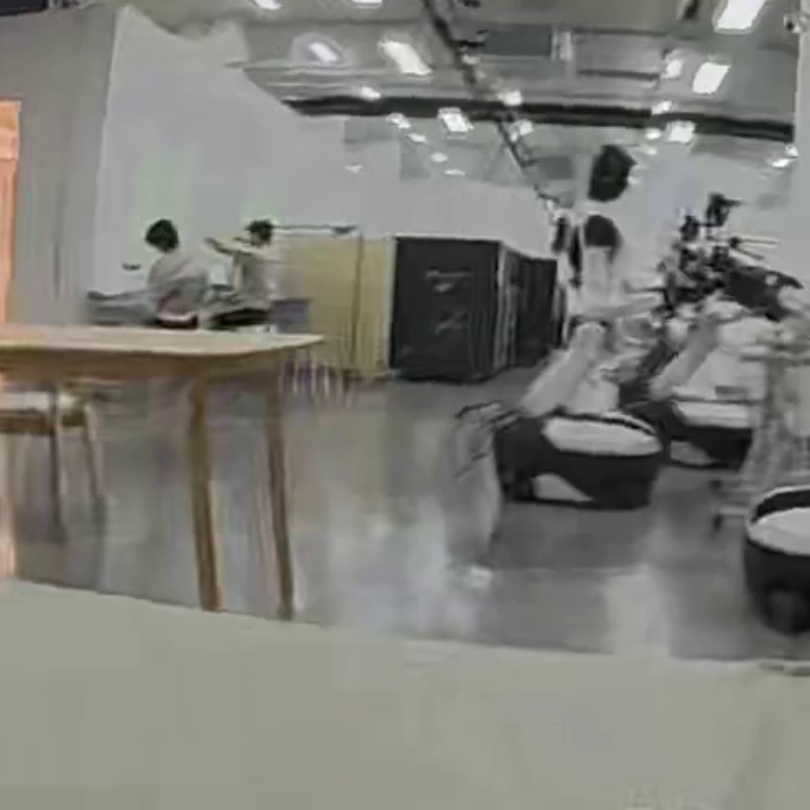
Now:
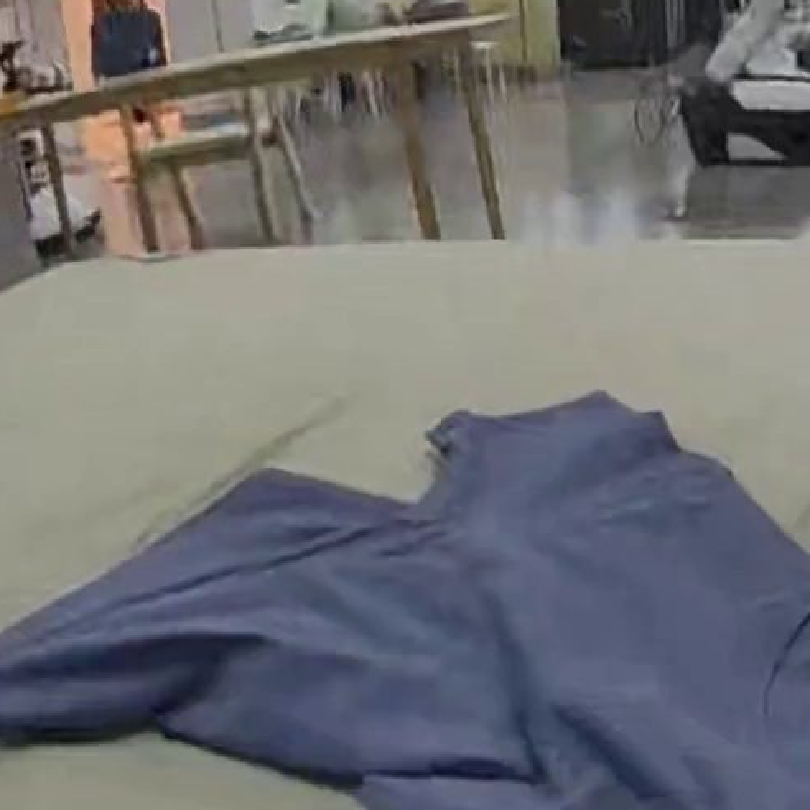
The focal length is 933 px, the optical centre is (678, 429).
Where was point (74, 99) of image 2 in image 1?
out of view
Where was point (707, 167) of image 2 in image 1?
[514, 505]
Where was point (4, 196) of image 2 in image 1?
out of view
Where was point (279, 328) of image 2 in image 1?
out of view
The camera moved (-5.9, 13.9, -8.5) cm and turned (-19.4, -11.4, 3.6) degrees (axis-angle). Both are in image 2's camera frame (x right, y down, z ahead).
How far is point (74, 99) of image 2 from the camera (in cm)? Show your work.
Match in image 1: out of view, so can't triangulate
Depth by eye: about 192.5 cm
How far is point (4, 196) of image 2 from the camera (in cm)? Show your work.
Match in image 1: out of view, so can't triangulate
Depth by eye: about 245.4 cm
